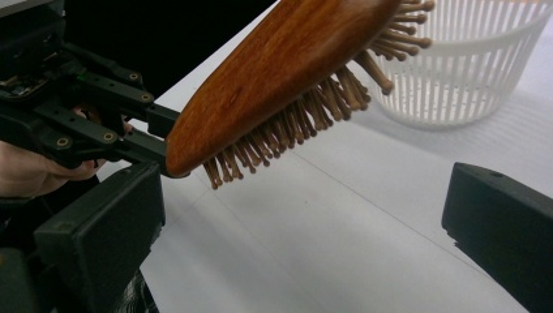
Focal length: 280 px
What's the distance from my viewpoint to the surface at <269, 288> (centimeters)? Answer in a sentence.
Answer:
The z-distance from the camera to the surface at <269, 288> is 23.5 centimeters.
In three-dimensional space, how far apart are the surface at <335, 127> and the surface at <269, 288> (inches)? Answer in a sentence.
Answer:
The segment joining the surface at <335, 127> and the surface at <269, 288> has a length of 7.0 inches.
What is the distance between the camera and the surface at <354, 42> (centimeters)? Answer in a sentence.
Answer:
In camera coordinates, the surface at <354, 42> has a depth of 8.0 centimeters.
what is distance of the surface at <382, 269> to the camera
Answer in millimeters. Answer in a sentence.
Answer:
The camera is separated from the surface at <382, 269> by 213 millimeters.
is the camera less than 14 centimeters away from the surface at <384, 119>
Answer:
nope
